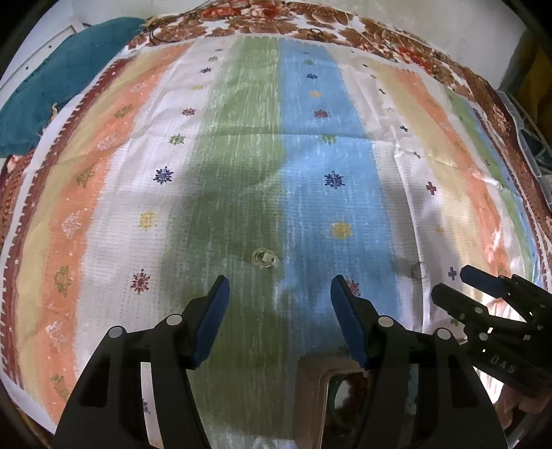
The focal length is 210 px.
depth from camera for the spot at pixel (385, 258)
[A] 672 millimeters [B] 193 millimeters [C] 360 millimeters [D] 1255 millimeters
[B] 193 millimeters

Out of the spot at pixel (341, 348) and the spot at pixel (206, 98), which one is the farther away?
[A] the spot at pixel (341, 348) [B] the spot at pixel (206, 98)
[B] the spot at pixel (206, 98)

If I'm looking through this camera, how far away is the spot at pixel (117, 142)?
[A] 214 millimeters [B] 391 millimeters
[A] 214 millimeters

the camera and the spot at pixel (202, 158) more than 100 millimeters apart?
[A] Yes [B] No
[A] Yes

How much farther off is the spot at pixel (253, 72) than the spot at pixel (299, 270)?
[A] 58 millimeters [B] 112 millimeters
[B] 112 millimeters

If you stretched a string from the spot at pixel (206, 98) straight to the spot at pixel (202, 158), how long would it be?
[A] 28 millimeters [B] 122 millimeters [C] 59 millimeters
[B] 122 millimeters

